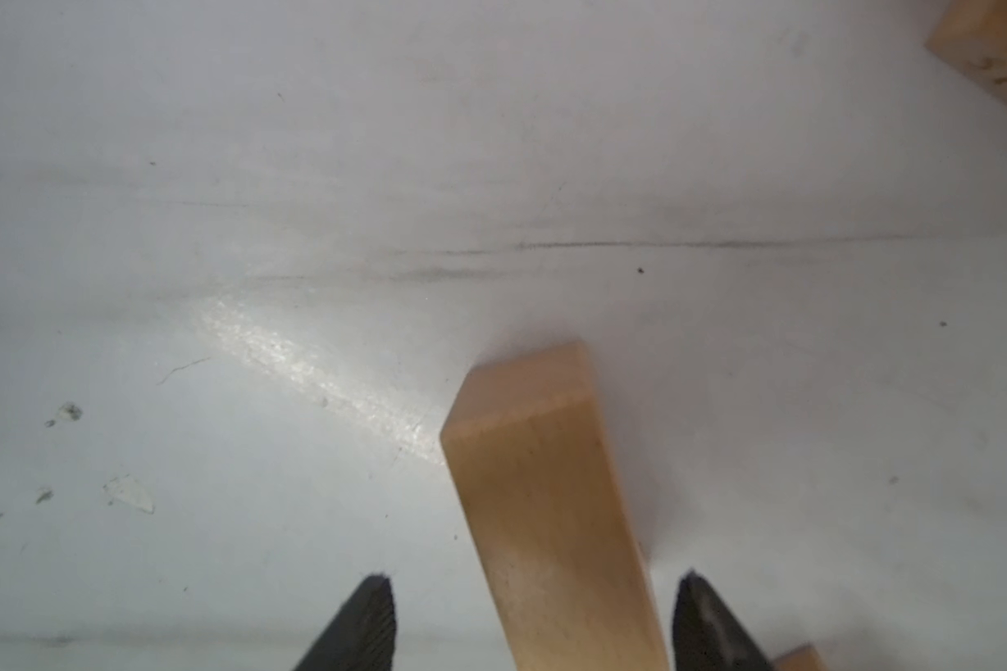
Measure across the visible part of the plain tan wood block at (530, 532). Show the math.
True span: about 2.9 cm
Edge pixels: (475, 547), (624, 507)
Apparent span = sqrt((624 - 475)^2 + (547 - 507)^2) = 154 px
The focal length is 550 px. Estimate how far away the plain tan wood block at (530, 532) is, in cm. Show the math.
Depth = focal length * true span / apparent span = 550 * 2.9 / 154 = 10.4 cm
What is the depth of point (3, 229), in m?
0.129
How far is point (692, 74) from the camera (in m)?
0.113
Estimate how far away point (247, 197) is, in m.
0.124
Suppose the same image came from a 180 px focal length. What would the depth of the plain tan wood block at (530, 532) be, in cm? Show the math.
Depth = focal length * true span / apparent span = 180 * 2.9 / 154 = 3.4 cm
